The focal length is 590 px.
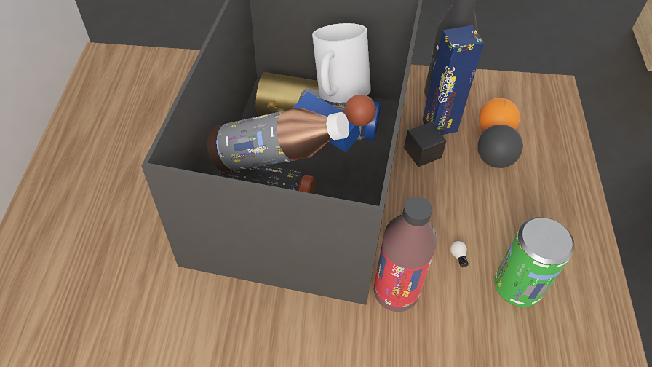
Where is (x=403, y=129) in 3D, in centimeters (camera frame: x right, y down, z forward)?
(12.6, -8.7, 96.5)

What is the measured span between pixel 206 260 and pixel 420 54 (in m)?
1.878

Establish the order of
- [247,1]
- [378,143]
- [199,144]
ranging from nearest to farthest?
[199,144]
[247,1]
[378,143]

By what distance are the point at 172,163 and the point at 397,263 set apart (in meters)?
0.289

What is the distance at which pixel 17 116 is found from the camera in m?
0.863

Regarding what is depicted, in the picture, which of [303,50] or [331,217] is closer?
[331,217]

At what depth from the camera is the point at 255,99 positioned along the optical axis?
39.13 inches

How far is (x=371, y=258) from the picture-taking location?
683mm

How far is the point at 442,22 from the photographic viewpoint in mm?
899

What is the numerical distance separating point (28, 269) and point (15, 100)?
246 mm

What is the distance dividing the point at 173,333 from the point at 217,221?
0.170m

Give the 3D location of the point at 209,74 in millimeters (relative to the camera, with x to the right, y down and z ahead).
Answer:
(-152, -143, 779)

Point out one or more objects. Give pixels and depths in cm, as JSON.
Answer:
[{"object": "block", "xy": [424, 144], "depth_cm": 89.0}, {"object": "bulb", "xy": [460, 253], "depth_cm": 80.8}, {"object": "bottle", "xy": [405, 256], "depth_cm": 66.4}, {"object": "box", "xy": [452, 78], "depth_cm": 85.8}]

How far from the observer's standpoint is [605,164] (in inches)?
83.74

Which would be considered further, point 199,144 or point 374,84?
point 374,84

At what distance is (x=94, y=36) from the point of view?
2478 millimetres

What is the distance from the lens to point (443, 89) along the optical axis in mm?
872

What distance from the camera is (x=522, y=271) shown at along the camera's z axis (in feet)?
2.362
